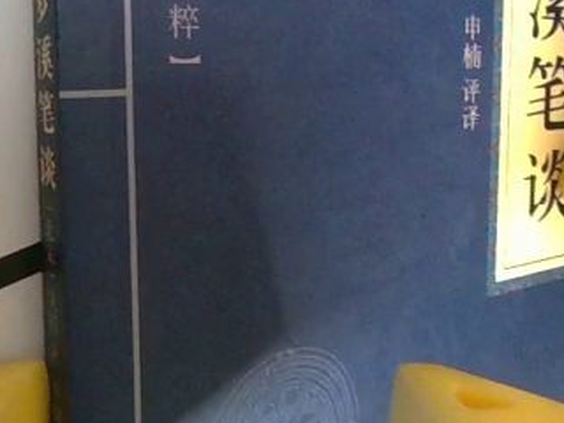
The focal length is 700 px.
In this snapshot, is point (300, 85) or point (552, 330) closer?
point (300, 85)

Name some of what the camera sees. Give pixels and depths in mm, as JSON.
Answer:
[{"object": "yellow title label", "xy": [549, 30], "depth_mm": 137}]

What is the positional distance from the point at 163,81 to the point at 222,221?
0.069 feet

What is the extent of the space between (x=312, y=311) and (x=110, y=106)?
46 mm

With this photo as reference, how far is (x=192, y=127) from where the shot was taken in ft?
0.299

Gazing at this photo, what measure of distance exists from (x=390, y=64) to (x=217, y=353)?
0.171ft

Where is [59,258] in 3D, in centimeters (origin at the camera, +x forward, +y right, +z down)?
(8.5, -2.8, 0.6)

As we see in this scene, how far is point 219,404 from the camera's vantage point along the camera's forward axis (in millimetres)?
102

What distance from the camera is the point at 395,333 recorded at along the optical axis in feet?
0.402

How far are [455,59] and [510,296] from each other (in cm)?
4.9

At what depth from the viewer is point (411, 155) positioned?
11.8cm

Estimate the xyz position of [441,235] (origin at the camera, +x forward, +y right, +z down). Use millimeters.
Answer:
(126, 28, 4)

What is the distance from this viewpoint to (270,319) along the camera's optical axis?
0.104 metres

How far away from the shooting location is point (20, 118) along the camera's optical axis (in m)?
0.087

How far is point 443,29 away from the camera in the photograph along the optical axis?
118mm

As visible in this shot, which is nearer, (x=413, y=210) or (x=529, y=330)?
(x=413, y=210)

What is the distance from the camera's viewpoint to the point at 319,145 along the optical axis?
105 mm

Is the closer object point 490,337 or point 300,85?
point 300,85
